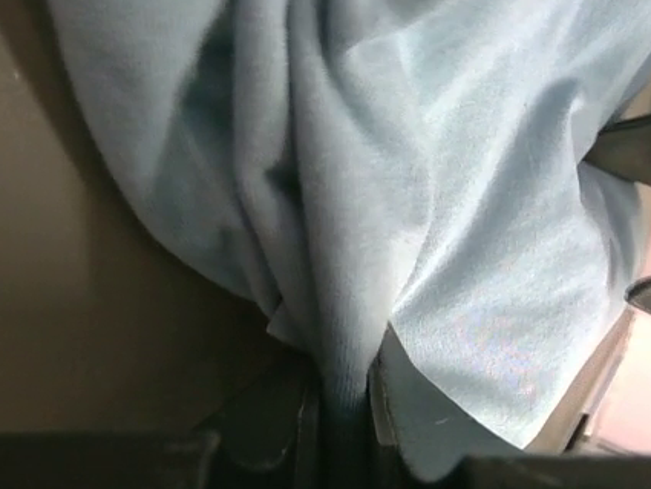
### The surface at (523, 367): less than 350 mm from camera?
Yes

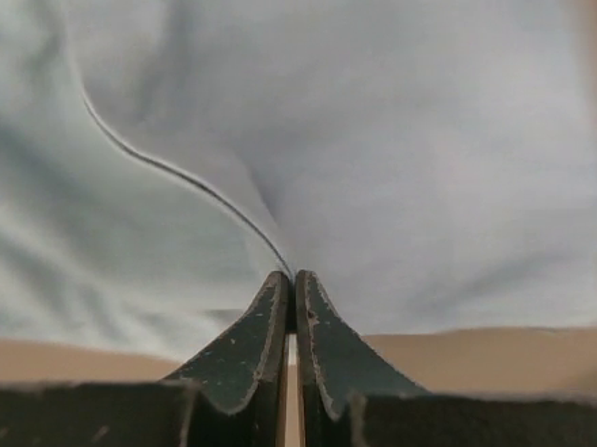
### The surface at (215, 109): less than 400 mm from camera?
Yes

